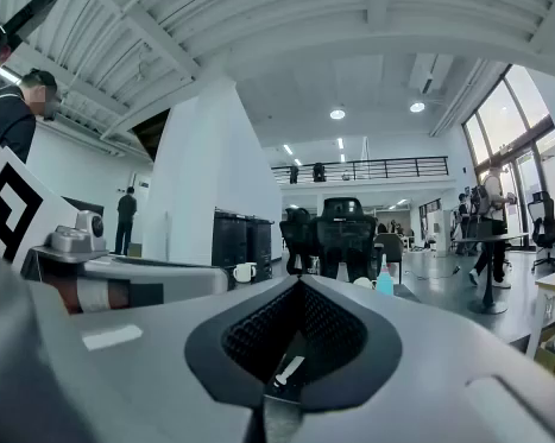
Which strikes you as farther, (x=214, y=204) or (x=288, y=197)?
(x=288, y=197)

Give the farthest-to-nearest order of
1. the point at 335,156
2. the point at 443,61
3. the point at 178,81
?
the point at 335,156, the point at 443,61, the point at 178,81

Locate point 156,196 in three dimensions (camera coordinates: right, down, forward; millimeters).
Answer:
(-1405, -245, 1915)

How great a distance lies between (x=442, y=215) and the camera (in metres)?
4.345

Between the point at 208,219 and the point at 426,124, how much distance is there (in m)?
7.437

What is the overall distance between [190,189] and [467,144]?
23.429 ft

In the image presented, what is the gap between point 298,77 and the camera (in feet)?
13.731

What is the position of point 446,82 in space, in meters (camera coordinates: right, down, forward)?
(4.641, -3.761, 2.720)

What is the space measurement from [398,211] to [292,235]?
601.4cm

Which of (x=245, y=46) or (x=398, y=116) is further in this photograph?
(x=398, y=116)

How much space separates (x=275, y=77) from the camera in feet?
14.172

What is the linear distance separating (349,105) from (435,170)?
377.6 cm

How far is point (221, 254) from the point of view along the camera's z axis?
5.976 ft

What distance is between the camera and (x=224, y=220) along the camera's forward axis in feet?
6.165

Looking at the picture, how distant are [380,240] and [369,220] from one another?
1.334 m

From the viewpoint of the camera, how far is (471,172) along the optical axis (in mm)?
3441

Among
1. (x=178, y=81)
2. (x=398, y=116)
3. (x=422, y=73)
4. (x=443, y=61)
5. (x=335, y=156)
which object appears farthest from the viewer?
(x=335, y=156)

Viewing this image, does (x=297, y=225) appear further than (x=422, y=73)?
No

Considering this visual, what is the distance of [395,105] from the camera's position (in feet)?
14.000

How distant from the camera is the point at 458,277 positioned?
2077mm

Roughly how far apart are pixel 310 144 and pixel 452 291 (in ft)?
21.083

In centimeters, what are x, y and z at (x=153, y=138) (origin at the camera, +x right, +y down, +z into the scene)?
(-227.7, -139.2, 275.9)

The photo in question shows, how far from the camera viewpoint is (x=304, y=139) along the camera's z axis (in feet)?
20.911
